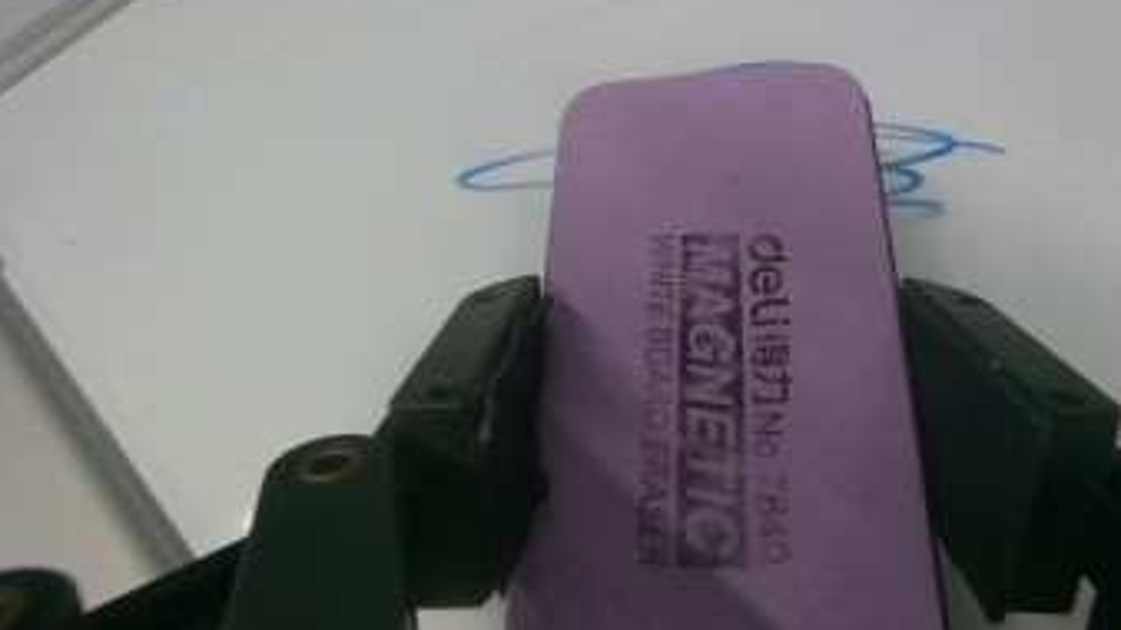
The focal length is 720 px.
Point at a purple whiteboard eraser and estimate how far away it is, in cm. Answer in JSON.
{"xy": [727, 571], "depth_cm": 7.5}
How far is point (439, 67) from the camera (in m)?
0.175
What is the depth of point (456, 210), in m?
0.153
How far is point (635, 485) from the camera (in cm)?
8.1
